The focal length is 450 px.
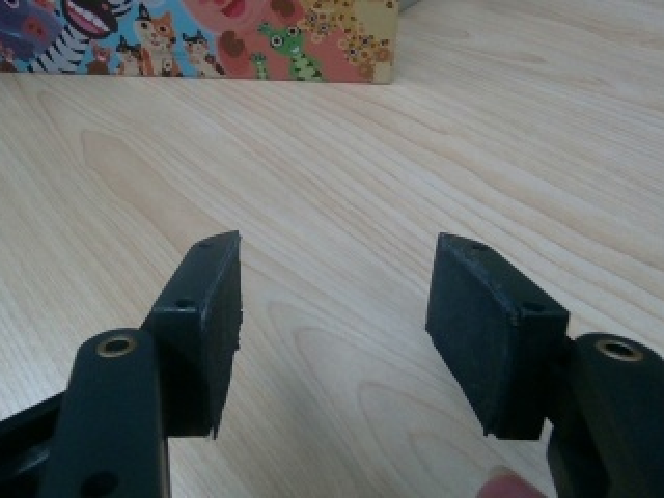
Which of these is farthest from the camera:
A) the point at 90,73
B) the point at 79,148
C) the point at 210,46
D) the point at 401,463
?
the point at 90,73

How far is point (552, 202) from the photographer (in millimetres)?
206

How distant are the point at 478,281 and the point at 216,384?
51mm

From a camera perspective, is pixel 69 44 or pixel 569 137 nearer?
pixel 569 137

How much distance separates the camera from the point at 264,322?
6.58 inches

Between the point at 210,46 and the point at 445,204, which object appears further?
the point at 210,46

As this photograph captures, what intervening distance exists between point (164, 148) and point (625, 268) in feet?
0.706

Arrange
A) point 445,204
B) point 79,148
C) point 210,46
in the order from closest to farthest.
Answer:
point 445,204 → point 79,148 → point 210,46

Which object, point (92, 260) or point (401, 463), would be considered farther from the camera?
point (92, 260)

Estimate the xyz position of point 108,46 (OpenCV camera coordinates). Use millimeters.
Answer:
(-138, -125, 267)

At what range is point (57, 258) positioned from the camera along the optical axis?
0.185m

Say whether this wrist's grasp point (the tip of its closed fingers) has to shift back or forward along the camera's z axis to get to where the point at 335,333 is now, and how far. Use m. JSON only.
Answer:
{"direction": "forward", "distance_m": 0.052}

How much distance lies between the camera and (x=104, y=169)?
0.221 metres

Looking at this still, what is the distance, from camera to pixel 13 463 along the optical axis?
57 millimetres

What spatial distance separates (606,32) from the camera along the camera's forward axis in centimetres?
29.8

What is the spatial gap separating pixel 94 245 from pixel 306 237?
9.3 cm

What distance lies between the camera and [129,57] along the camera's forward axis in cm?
27.1

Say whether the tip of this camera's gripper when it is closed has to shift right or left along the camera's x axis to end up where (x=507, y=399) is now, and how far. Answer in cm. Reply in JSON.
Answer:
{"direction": "right", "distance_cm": 3.0}

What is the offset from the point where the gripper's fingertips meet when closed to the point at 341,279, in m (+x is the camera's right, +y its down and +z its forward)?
(0.005, 0.005, 0.067)

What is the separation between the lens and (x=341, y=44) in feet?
0.811

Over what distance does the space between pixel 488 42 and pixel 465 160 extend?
0.389 feet

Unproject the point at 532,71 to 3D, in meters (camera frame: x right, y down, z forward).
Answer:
(0.115, -0.103, 0.271)

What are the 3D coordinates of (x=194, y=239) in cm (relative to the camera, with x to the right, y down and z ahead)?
(-6.0, -0.4, 19.1)

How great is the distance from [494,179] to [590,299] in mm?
67

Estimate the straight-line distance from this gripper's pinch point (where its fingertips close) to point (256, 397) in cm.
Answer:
6.2

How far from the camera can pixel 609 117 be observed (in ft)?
0.796

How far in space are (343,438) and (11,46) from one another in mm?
316
